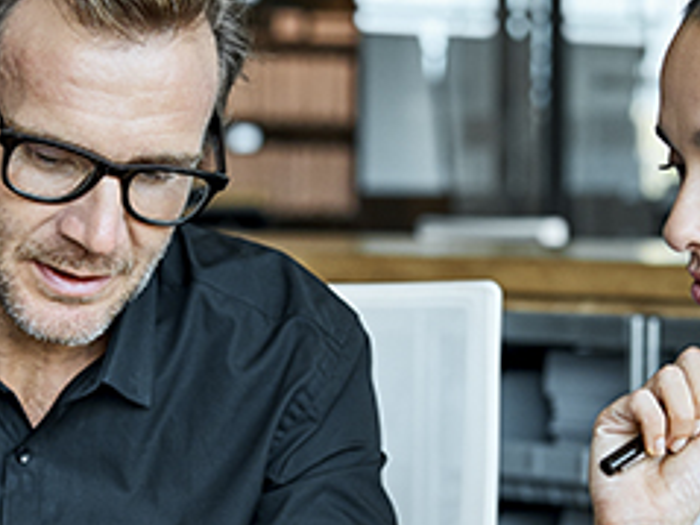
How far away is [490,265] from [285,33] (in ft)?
23.5

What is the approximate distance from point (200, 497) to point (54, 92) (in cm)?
34

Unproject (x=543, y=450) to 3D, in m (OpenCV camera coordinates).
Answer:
(0.26, 0.25, 2.77)

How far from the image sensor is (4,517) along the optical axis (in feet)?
5.35

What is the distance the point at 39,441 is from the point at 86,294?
0.46 feet

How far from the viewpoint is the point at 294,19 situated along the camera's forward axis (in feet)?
32.5

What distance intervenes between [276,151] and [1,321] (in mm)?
8109

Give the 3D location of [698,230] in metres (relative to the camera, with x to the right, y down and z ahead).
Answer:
(0.24, -0.02, 1.45)

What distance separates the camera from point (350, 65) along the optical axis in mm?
9930

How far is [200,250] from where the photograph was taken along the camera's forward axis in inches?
71.2

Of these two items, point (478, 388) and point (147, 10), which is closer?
point (147, 10)

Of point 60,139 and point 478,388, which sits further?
point 478,388

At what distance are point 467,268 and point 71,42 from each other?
51.7 inches

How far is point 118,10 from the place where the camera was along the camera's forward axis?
1.58m

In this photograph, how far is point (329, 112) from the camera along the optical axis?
9853mm

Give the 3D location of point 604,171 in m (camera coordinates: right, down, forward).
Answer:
(1.14, -0.41, 9.45)

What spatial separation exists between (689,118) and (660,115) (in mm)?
39

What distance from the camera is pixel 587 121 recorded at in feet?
31.0

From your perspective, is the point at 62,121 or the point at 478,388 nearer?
the point at 62,121

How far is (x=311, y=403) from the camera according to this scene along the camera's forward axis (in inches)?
66.2

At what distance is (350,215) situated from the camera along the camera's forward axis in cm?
997
